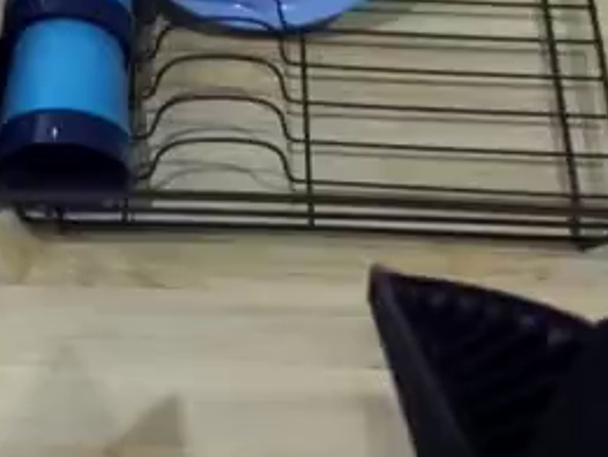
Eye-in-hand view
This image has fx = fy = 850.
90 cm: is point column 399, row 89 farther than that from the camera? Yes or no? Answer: no
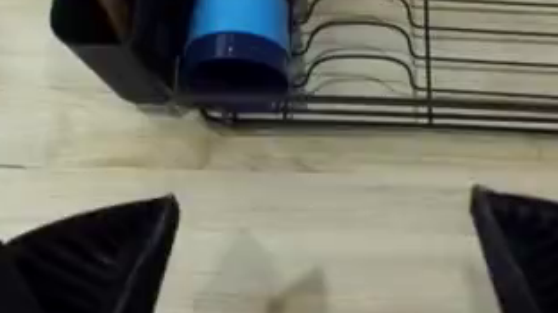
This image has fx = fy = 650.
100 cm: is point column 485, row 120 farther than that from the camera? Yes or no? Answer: no
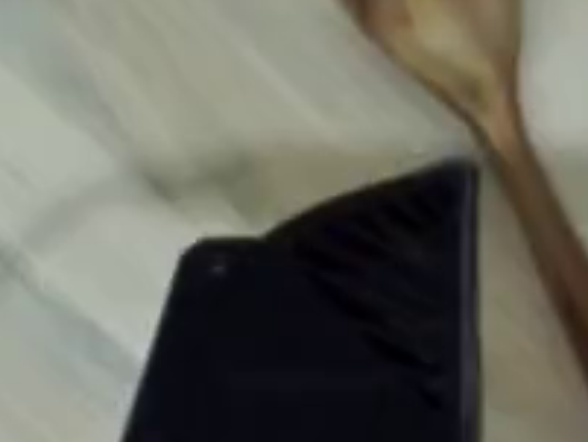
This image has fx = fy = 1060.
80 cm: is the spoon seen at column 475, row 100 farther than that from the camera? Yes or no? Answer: no
